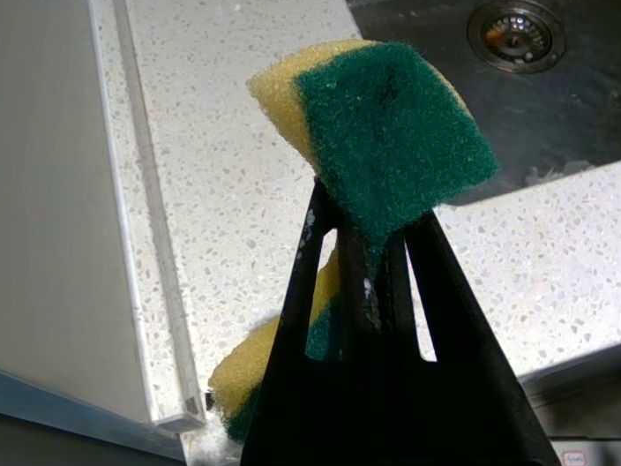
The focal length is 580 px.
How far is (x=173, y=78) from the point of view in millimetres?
364

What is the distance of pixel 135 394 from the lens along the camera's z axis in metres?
0.242

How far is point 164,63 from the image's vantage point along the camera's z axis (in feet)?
1.210

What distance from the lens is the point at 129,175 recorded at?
0.948 feet

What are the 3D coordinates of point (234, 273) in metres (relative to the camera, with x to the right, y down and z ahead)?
(-0.042, 0.021, 0.314)

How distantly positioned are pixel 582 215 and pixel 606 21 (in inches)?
18.14

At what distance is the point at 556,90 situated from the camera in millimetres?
627

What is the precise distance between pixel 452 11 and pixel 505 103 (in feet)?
0.469

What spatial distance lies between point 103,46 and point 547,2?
22.31 inches

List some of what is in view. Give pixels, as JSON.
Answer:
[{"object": "yellow-and-green sponge", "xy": [389, 130]}]

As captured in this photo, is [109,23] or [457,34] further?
[457,34]

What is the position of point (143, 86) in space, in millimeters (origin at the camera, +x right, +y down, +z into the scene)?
(-106, -93, 360)

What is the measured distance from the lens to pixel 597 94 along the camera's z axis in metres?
0.623

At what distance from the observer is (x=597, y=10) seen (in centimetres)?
66.9

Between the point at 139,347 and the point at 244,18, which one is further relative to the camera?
the point at 244,18

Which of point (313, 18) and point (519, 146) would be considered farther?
point (519, 146)

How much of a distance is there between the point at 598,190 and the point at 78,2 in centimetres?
31.4

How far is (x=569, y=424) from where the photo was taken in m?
1.067
